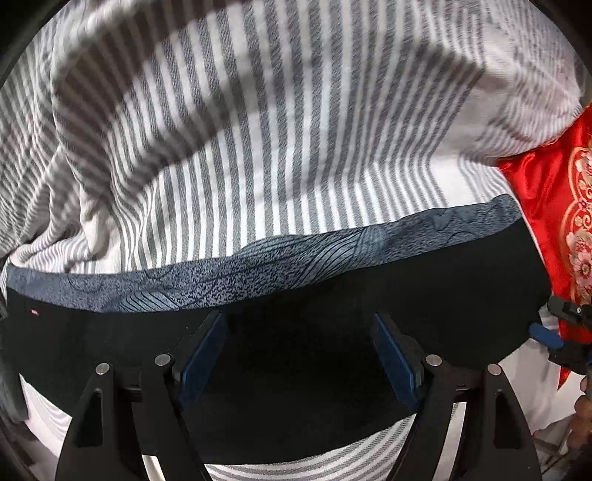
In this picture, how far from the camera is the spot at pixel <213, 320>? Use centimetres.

Maybe 10.7cm.

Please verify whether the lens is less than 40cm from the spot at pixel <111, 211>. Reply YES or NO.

YES

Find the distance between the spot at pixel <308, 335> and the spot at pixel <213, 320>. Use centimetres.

Straight line: 7.8cm.

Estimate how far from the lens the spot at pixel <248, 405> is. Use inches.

Approximately 5.5in.

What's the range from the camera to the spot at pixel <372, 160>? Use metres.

It's 0.185m away.

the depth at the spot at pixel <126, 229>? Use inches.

Somewhere near 7.4in.

